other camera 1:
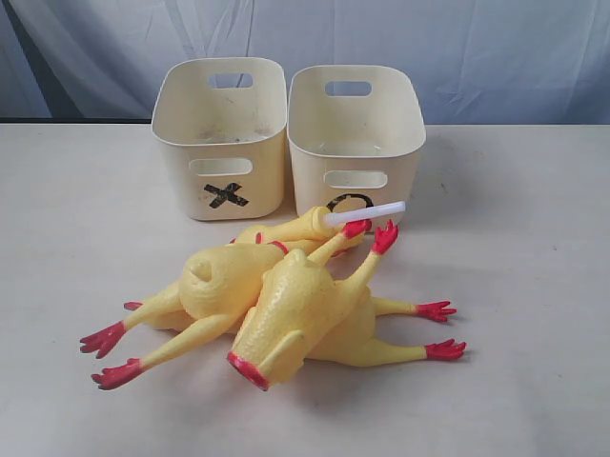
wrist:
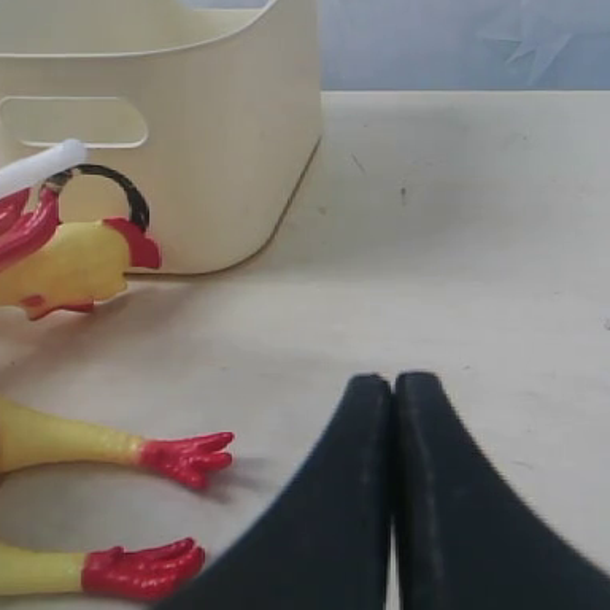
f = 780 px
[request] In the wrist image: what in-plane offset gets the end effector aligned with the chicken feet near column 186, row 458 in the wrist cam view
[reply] 8.5 centimeters to the left, 13.7 centimeters down
